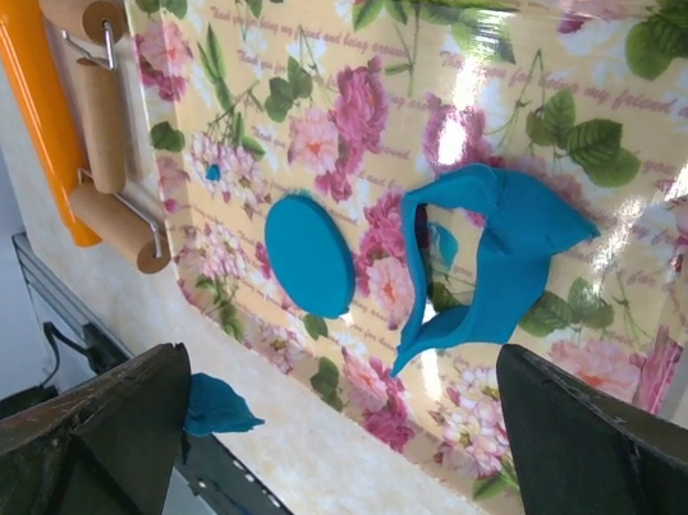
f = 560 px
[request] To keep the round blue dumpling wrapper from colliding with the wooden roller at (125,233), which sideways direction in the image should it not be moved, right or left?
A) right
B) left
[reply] B) left
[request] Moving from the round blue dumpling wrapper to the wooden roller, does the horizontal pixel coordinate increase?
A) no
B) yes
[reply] A) no
